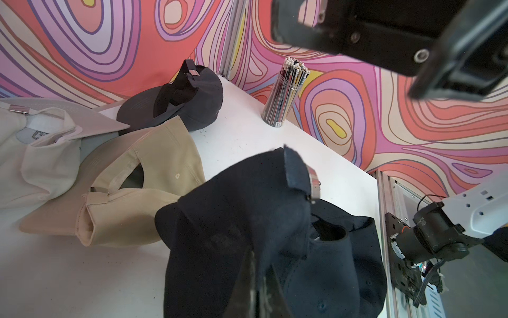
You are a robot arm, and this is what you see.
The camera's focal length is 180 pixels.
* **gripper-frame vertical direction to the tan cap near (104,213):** down
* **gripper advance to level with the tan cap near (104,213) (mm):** 74
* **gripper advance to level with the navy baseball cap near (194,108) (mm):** 295
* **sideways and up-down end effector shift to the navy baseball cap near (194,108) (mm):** 120 left and 7 up
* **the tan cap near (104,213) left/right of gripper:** left
